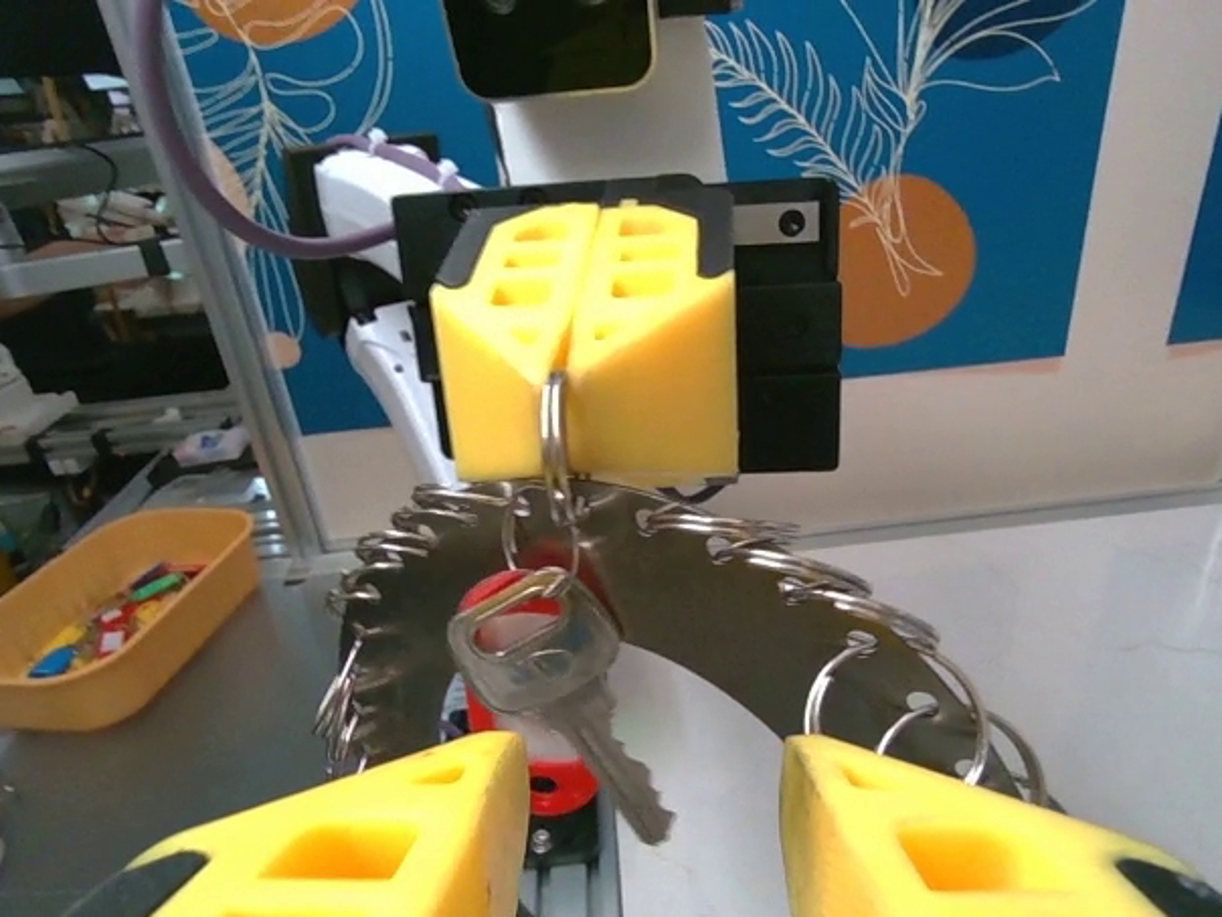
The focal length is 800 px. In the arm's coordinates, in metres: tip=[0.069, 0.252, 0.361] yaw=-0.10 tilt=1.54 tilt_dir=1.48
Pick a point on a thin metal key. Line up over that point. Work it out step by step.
Thin metal key: at (547, 677)
Spot straight below the gripper: below the image
Gap right in the image: about -0.016 m
Gap up in the image: about 0.021 m
Image right, in the arm's axes = (cos(yaw), sin(yaw)) = (cos(-0.10), sin(-0.10)) = (0.995, -0.100)
Image up, in the arm's axes = (-sin(yaw), cos(yaw)) = (0.100, 0.995)
Move = gap right * image right + gap up * image up = -0.016 * (0.995, -0.100) + 0.021 * (0.100, 0.995) = (-0.014, 0.022) m
New position = tip + move = (0.069, 0.252) + (-0.014, 0.022) = (0.055, 0.274) m
Length of the move = sqrt((-0.014)^2 + 0.022^2) = 0.026 m
Lined up before moving (within 0.02 m)? 0.026 >= 0.02, so no
